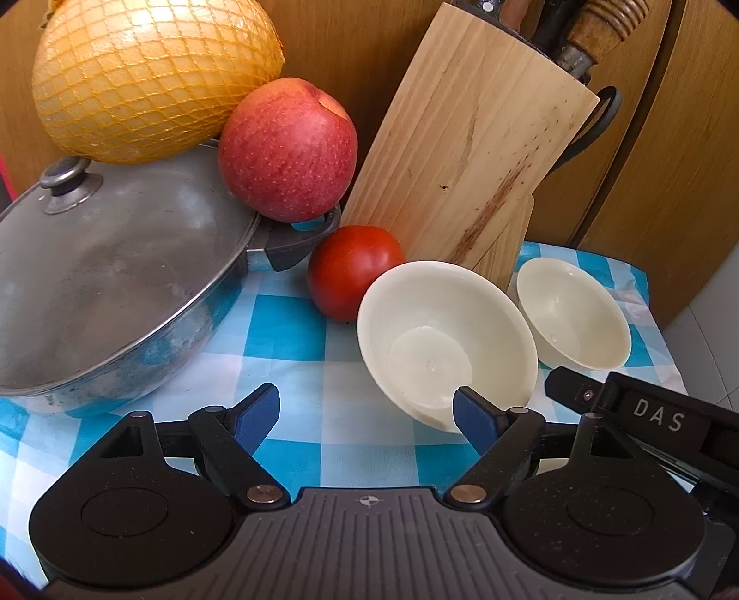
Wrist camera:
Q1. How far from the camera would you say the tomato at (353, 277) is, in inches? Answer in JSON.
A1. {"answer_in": 8.5}

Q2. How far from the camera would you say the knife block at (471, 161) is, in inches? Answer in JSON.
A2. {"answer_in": 7.9}

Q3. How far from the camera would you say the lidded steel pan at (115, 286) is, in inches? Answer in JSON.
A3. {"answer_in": 8.9}

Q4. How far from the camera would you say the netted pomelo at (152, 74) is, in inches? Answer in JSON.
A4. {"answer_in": 4.4}

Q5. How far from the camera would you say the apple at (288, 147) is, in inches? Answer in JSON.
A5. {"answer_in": 5.9}

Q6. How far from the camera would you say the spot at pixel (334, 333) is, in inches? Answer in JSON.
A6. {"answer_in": 9.6}

